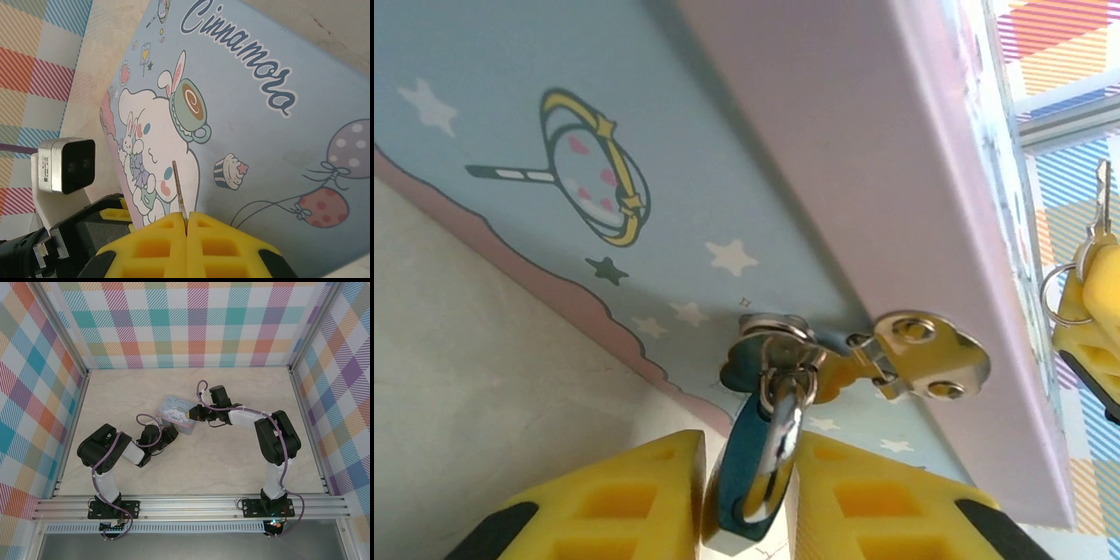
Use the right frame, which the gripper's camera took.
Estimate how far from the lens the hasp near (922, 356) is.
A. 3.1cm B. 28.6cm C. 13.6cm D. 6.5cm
D.
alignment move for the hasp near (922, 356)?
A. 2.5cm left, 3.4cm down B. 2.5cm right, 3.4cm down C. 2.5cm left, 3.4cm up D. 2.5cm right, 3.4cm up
D.
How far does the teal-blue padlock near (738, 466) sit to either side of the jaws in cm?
0.1cm left
